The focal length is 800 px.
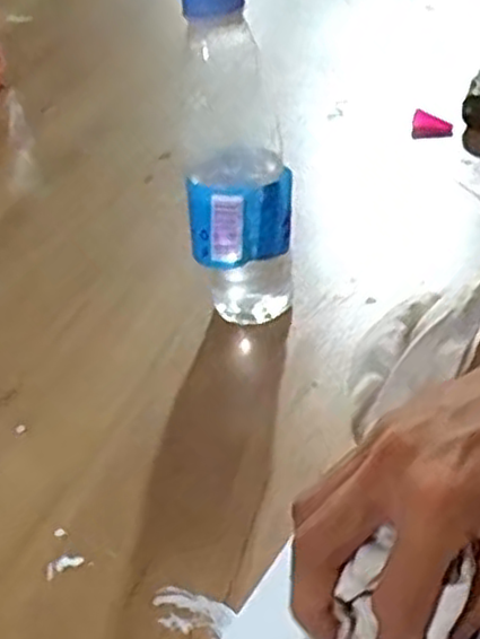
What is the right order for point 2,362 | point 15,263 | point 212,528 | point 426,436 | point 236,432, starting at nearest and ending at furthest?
point 426,436 < point 212,528 < point 236,432 < point 2,362 < point 15,263

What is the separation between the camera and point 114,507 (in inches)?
16.18

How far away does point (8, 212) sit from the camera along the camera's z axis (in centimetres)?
66.2

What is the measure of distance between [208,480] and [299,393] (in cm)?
7.6

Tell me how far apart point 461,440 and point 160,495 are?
190 millimetres

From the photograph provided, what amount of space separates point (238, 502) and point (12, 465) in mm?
131

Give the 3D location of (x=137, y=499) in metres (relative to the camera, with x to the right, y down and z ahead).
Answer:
(-0.054, 0.094, 0.414)

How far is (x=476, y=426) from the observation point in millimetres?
282

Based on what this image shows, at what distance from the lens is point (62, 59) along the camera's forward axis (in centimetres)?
91.0

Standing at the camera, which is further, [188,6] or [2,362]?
[2,362]

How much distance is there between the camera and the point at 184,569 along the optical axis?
14.88 inches

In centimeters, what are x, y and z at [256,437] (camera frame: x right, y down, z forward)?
(0.9, 6.6, 44.5)

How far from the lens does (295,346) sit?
19.12 inches

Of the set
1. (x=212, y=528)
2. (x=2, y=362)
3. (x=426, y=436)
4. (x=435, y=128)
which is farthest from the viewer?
(x=435, y=128)

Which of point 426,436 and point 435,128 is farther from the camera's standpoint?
point 435,128

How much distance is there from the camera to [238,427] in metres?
0.453

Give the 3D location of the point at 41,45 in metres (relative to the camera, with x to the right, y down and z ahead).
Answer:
(-0.229, -0.313, 0.947)

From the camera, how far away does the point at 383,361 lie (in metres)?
0.365

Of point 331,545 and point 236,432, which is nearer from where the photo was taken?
point 331,545

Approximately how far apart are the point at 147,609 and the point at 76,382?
17.4 cm

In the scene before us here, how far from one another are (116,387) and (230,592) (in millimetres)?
166

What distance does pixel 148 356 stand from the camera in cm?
50.9

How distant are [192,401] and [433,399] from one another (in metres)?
0.192
